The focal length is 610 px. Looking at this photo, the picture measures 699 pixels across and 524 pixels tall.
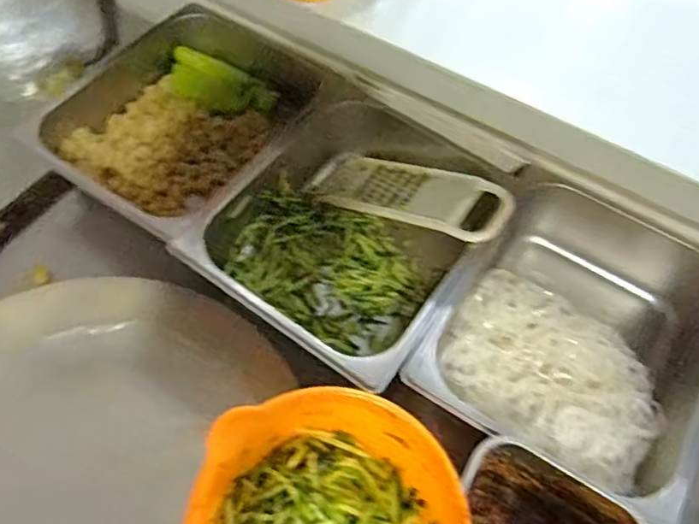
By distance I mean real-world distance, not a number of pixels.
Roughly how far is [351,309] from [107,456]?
29.8 centimetres

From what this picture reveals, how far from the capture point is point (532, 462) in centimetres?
56.1

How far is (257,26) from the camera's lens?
80.7cm

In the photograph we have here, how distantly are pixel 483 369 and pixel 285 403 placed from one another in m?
0.284

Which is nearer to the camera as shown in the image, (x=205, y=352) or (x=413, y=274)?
(x=205, y=352)

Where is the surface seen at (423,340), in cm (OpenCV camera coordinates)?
(7.2, 7.6, 60.2)

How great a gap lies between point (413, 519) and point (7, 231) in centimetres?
59.4

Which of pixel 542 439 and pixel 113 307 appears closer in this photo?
pixel 542 439

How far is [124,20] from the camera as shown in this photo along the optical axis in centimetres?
100.5

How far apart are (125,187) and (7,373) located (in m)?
0.258

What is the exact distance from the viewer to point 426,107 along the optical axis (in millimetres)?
782

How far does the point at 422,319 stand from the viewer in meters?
0.611

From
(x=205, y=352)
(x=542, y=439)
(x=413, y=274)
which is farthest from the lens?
(x=413, y=274)

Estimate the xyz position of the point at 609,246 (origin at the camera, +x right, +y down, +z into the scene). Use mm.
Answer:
(327, -20, 770)

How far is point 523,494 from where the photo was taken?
56.7 centimetres

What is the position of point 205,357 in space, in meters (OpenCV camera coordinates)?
(-0.153, 0.102, 0.660)

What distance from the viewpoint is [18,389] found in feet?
2.068

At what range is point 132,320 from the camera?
0.678m

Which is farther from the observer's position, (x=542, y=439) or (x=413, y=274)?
(x=413, y=274)

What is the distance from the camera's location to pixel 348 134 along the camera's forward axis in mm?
794

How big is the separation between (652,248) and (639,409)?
0.659 feet

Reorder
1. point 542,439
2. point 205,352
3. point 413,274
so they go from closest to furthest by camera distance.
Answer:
point 542,439 → point 205,352 → point 413,274

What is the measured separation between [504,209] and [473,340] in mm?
149
